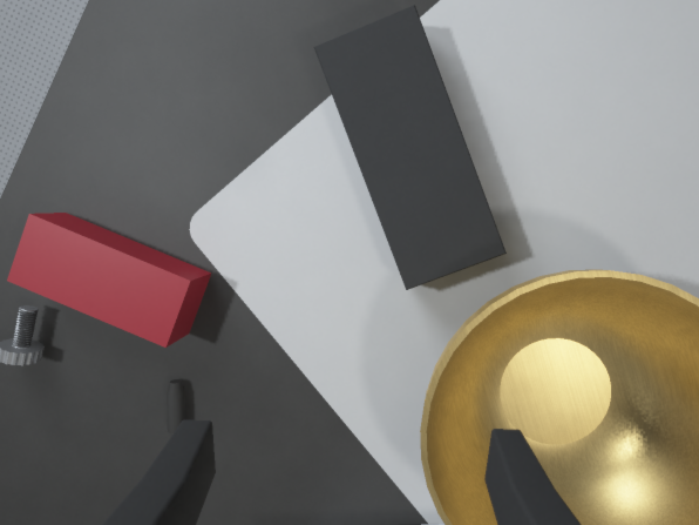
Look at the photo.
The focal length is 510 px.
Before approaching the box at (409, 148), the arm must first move 0.026 m right and 0.040 m up.
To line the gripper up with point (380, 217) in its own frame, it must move 0.005 m up.
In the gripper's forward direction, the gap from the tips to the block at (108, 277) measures 0.173 m.
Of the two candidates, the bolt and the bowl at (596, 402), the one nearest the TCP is the bowl.
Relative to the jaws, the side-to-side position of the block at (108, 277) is 0.140 m left.
